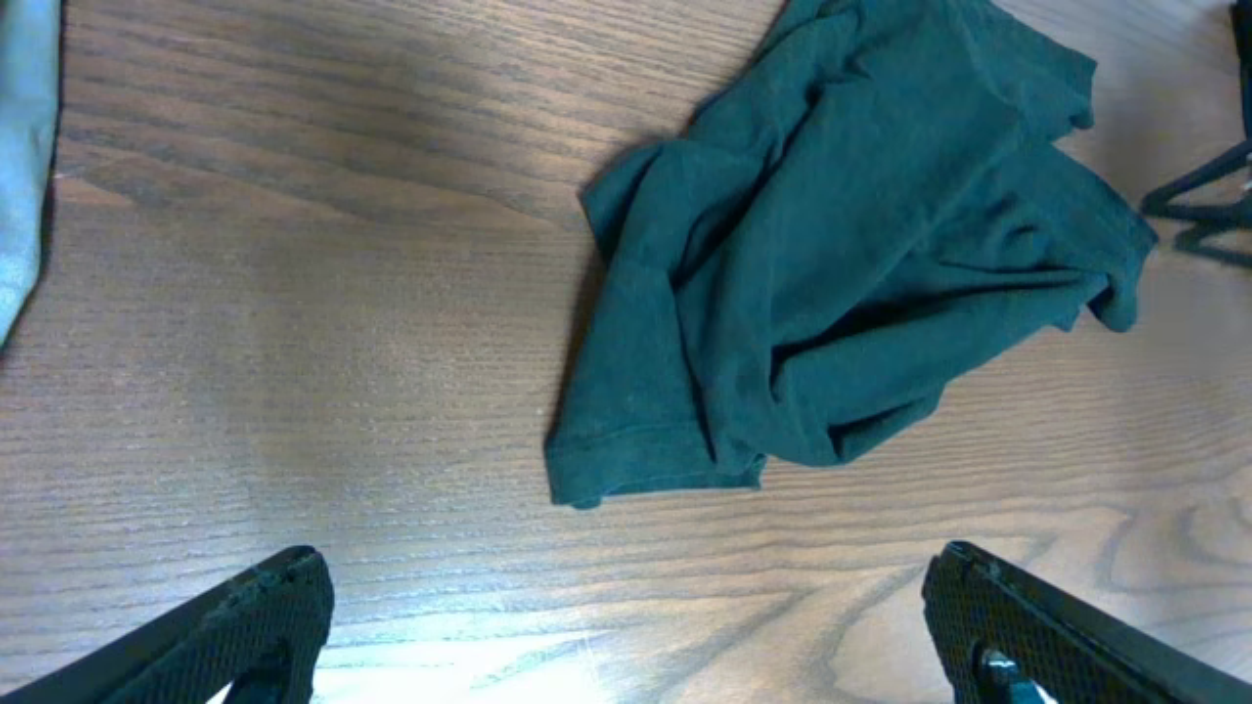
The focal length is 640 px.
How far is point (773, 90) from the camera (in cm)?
34.5
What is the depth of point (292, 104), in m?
0.257
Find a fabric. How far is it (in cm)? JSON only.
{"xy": [849, 241], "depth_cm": 35.5}
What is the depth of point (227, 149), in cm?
24.5
